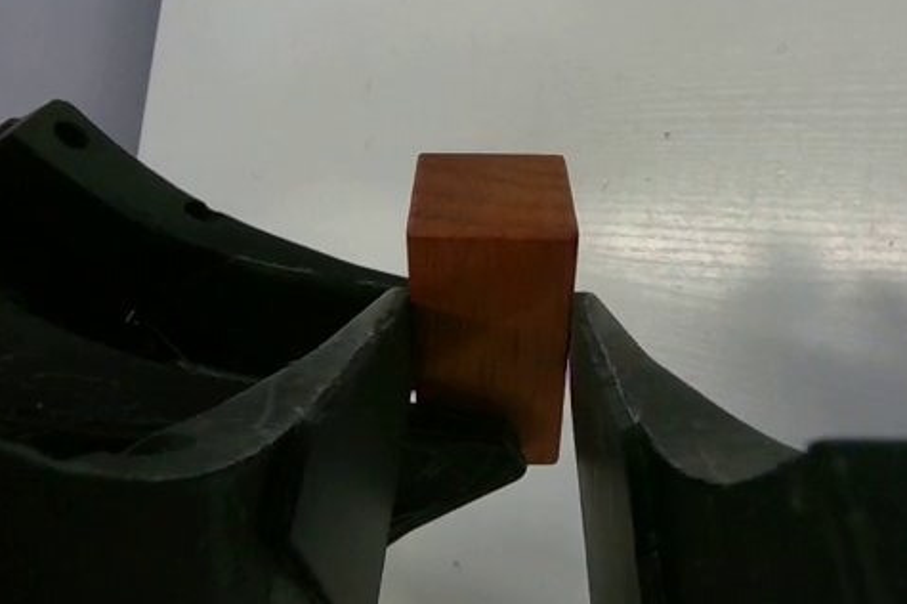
Quick one: depth of the reddish-orange wood block? (Unit: centimeters) A rough figure will do. Write numbers in words. Thirteen centimetres
What's the minimum gripper opening that fits around the reddish-orange wood block? (Unit: centimeters) A rough figure will do. Write numbers in words. Three centimetres
how long is the reddish-orange wood block actually, not in the image
(Unit: centimeters) A rough figure will do. Write numbers in words. Five centimetres
